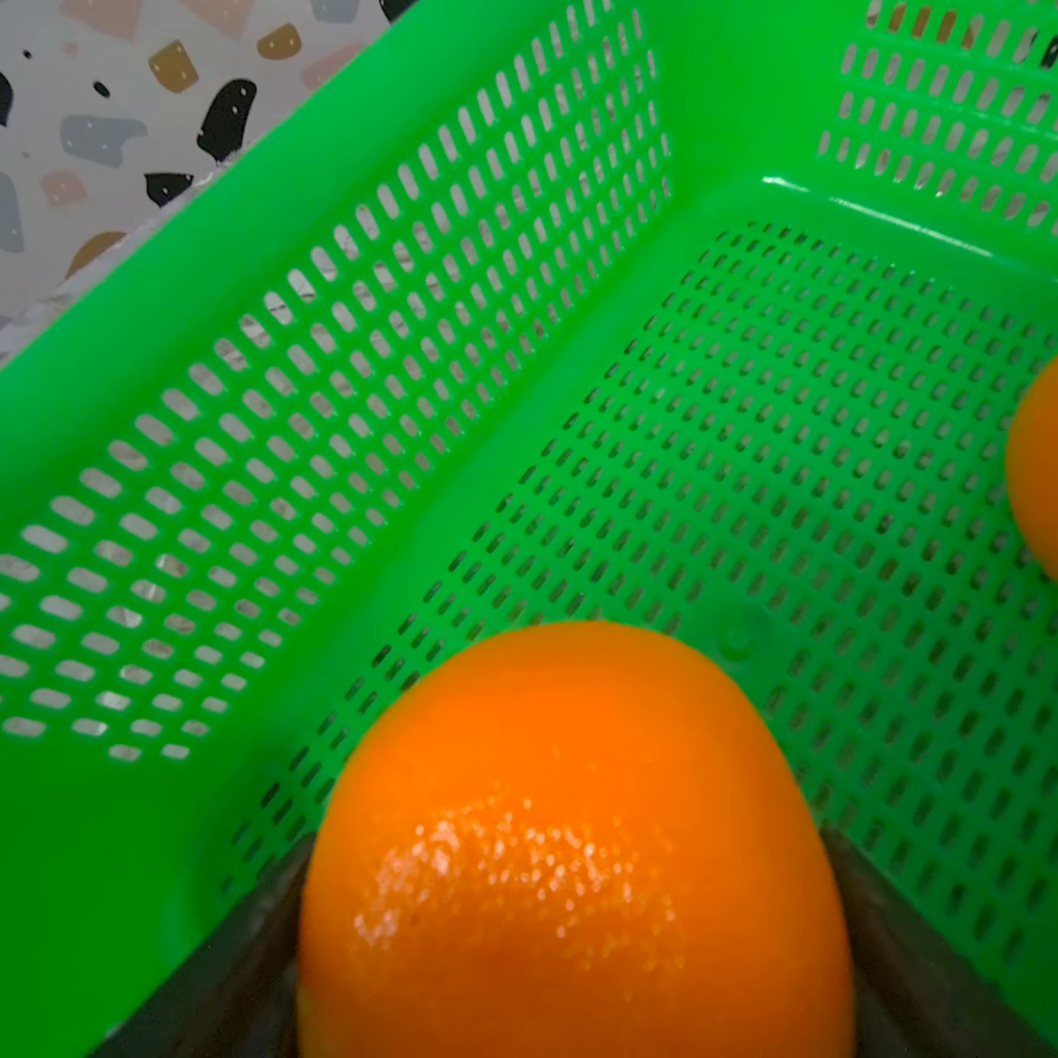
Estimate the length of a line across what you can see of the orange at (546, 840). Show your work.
Physical size: about 6.7 cm
Edge pixels: (317, 840), (819, 840)
Size in pixels = 819 - 317 = 502 px
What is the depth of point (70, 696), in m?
0.14
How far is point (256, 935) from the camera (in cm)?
7.2
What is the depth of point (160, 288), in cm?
11.9
